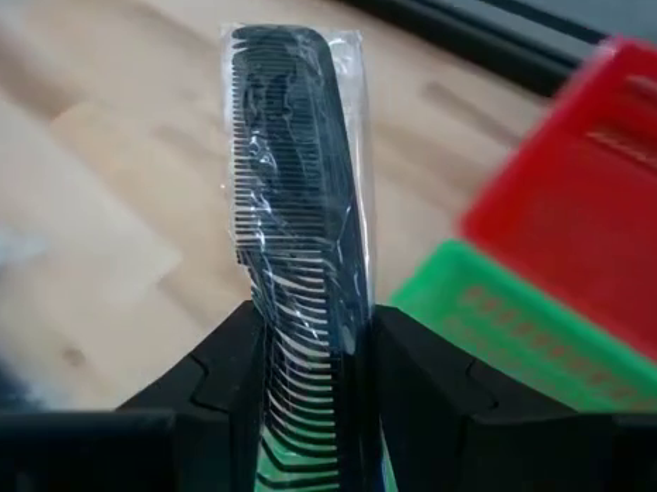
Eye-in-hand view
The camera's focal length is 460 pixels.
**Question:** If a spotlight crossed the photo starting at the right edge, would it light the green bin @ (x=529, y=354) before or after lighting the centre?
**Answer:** Before.

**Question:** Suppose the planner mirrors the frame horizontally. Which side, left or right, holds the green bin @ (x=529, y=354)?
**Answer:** Left.

